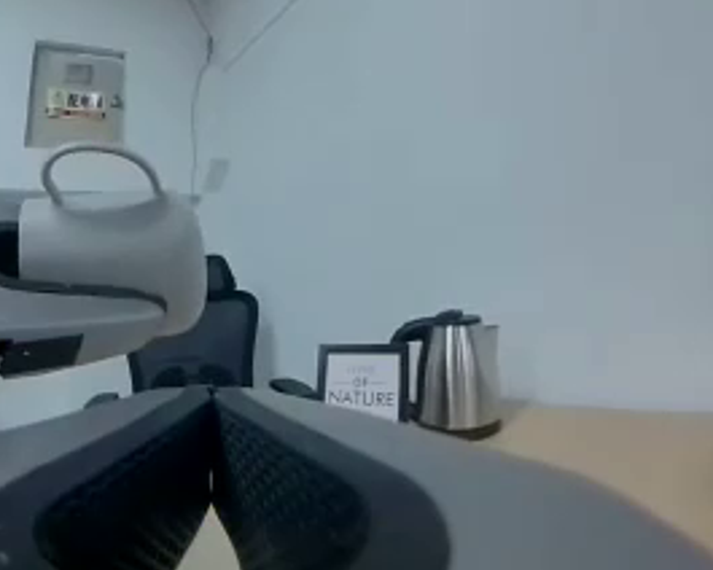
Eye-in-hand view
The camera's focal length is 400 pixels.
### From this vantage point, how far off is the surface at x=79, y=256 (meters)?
0.14m

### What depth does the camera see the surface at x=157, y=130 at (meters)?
1.71m

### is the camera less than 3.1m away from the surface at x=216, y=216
Yes

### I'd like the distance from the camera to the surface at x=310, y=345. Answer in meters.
1.51m

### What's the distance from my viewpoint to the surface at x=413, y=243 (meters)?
1.15m

